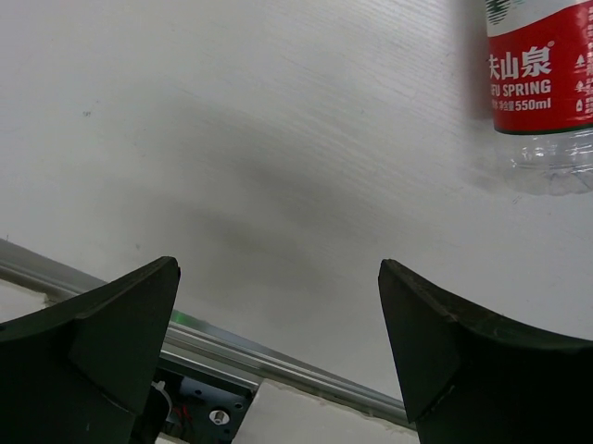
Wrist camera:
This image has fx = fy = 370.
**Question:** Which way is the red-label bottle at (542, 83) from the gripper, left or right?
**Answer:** Right

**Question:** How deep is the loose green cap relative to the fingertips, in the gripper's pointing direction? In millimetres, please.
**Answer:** I'd need a view that shows the loose green cap, and this one doesn't.

